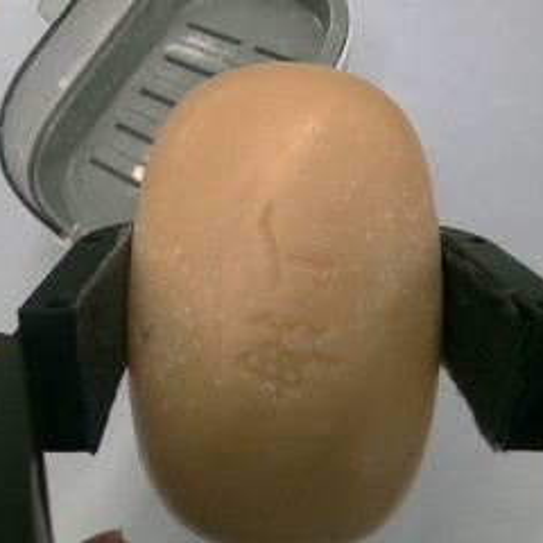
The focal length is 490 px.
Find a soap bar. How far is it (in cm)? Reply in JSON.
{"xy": [286, 277], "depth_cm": 7.5}
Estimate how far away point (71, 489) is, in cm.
18.7
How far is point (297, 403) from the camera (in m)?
0.075
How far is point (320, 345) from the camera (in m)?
0.075
